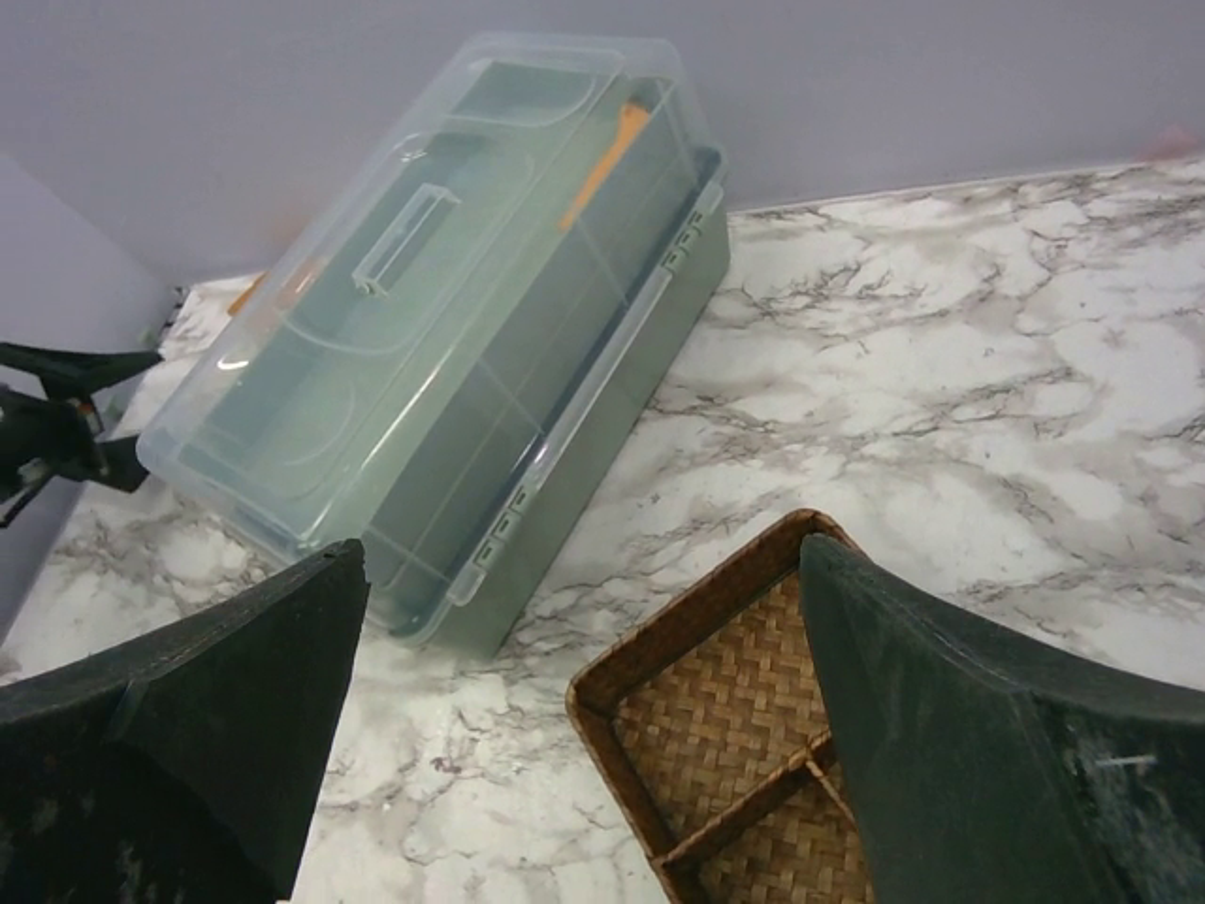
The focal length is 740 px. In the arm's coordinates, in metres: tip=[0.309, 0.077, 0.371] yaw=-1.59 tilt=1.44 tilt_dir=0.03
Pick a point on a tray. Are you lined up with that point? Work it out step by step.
Tray: at (701, 720)
Going straight down, the gripper lands at: (775, 774)
Offset right in the image ≈ -0.051 m
Offset up in the image ≈ 0.045 m
Image right, in the arm's axes = (cos(yaw), sin(yaw)) = (cos(-1.59), sin(-1.59)) = (-0.019, -1.000)
Image up, in the arm's axes = (-sin(yaw), cos(yaw)) = (1.000, -0.019)
Move = offset right × image right + offset up × image up = -0.051 × (-0.019, -1.000) + 0.045 × (1.000, -0.019) = (0.046, 0.050) m
Goal = tip + move = (0.309, 0.077) + (0.046, 0.050) = (0.355, 0.127) m
Distance to move = √(0.046² + 0.050²) = 0.068 m
Lined up (within 0.02 m)? 0.068 ≥ 0.02, so no
